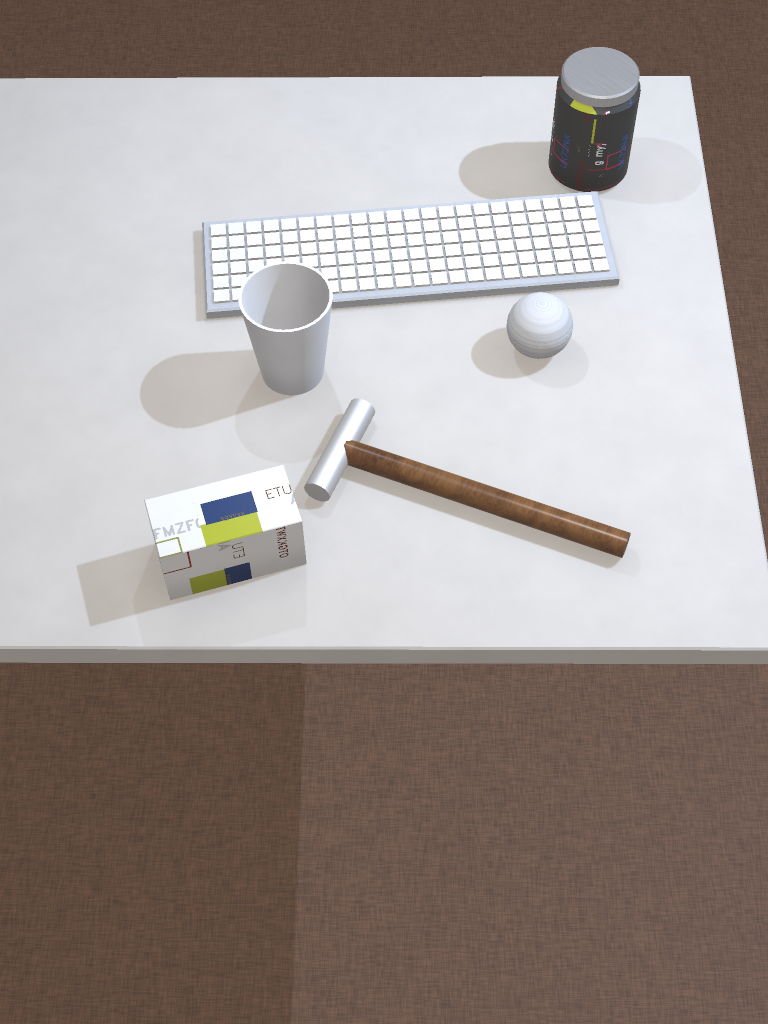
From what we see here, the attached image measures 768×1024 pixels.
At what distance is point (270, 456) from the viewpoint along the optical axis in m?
1.454

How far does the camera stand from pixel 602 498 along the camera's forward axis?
142.2 centimetres

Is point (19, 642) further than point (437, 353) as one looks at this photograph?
No

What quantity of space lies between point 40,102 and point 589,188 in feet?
2.128

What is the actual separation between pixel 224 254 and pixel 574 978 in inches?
42.03

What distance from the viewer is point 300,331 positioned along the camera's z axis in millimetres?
1399

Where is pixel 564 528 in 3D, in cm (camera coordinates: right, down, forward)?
(16.7, 1.5, 137.8)

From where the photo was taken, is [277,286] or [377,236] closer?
[277,286]

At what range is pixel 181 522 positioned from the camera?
52.12 inches

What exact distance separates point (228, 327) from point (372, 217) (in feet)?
0.674

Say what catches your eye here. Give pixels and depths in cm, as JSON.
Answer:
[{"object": "cup", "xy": [287, 308], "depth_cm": 148.7}, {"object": "keyboard", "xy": [420, 250], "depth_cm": 158.1}]

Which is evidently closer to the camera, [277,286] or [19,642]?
[19,642]

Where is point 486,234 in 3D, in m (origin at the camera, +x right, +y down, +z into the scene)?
(0.110, -0.297, 1.593)

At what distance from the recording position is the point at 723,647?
1331mm

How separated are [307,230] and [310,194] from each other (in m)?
0.074

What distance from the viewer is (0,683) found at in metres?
2.236

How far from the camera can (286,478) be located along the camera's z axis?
1349mm

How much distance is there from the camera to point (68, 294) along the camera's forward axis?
5.166ft
